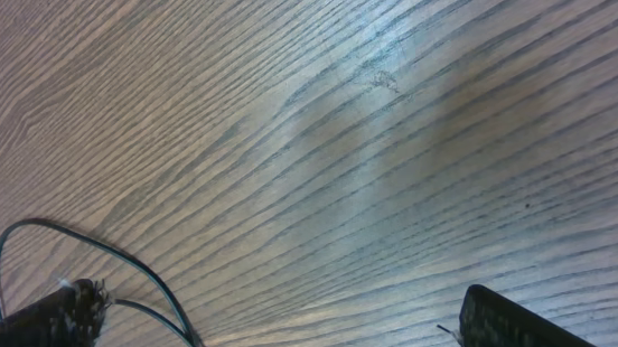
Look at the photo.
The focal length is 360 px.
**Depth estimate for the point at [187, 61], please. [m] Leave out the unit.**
0.205

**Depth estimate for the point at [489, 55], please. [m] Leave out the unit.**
0.164

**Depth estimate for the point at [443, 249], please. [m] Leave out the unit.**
0.194

